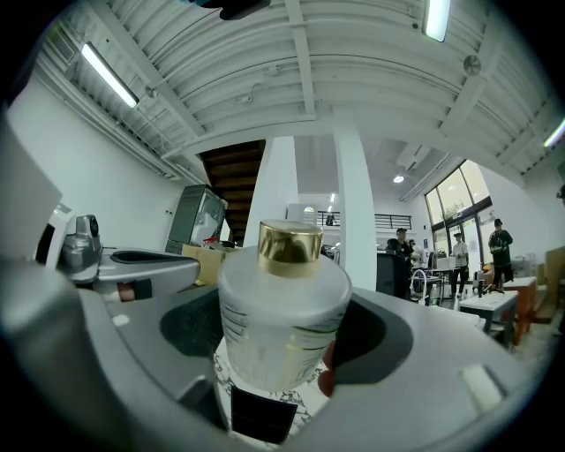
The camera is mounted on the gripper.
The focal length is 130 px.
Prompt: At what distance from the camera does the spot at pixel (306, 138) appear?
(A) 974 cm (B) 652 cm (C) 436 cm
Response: (C)

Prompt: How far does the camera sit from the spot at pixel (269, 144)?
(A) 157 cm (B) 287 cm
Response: (A)

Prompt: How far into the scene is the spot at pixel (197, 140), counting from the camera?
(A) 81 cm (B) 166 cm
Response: (B)

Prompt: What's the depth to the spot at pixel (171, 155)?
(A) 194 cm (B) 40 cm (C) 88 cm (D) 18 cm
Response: (A)

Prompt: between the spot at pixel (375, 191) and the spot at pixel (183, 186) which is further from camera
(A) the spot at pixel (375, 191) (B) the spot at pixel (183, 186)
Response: (A)

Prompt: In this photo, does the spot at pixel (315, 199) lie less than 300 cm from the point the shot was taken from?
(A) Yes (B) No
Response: (B)

